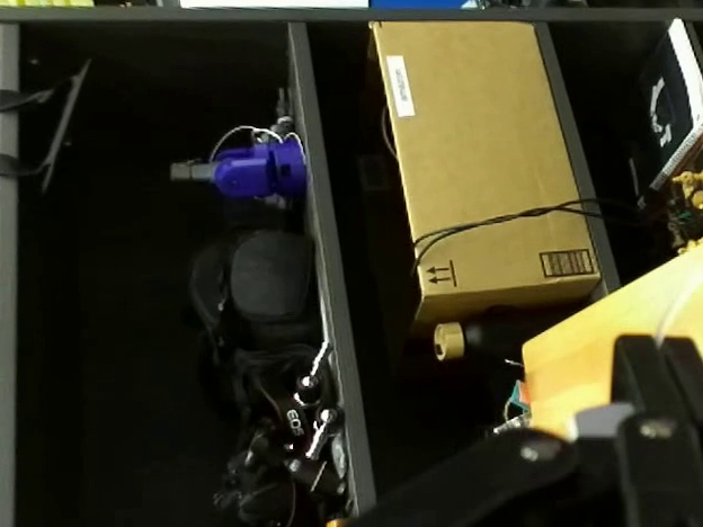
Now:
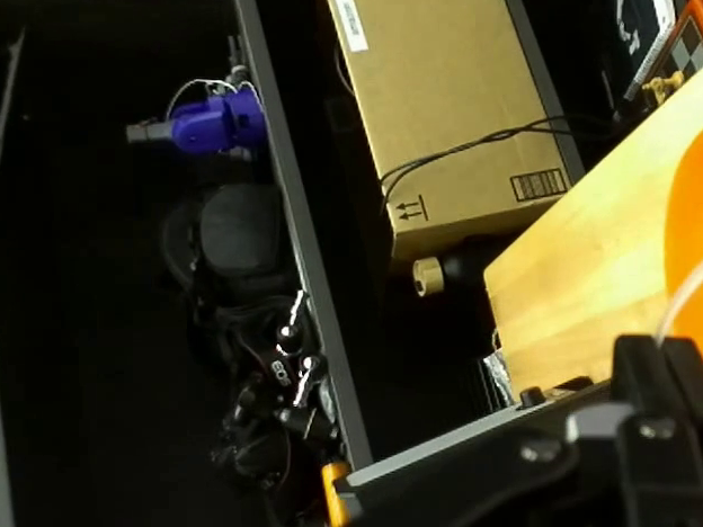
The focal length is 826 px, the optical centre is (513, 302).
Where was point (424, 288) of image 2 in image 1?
[443, 353]
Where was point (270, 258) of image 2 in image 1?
[296, 307]
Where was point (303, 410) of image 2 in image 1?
[314, 462]
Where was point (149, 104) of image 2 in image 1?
[194, 144]
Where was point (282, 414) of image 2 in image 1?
[291, 464]
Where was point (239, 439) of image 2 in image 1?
[245, 485]
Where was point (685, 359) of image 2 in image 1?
on the gripper
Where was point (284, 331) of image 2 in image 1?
[304, 381]
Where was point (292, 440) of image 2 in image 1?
[298, 492]
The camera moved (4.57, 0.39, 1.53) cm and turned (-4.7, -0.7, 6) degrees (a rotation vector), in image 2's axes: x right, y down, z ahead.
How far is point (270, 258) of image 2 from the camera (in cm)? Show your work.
In image 1: (296, 307)
Lens distortion: small
With the camera's turn undone = (296, 307) rotated by (4.7, 0.7, -6) degrees = (305, 261)
Disparity in x = 305 - 270 = 35 px
Pixels from centre = 305 - 513 = -208 px
Depth = (focal length * move right - pixels from centre * move ahead) / disparity = (826 * 4.57 - (-208) * 1.53) / 35 = (3774.82 - (-318.24)) / 35 = 4093.06 / 35 = 116.9 cm
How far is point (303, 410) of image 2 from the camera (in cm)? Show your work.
In image 1: (314, 462)
Lens distortion: small
With the camera's turn undone = (314, 462) rotated by (4.7, 0.7, -6) degrees = (341, 411)
Disparity in x = 341 - 303 = 38 px
Pixels from centre = 341 - 513 = -172 px
Depth = (focal length * move right - pixels from centre * move ahead) / disparity = (826 * 4.57 - (-172) * 1.53) / 38 = (3774.82 - (-263.16)) / 38 = 4037.98 / 38 = 106.3 cm
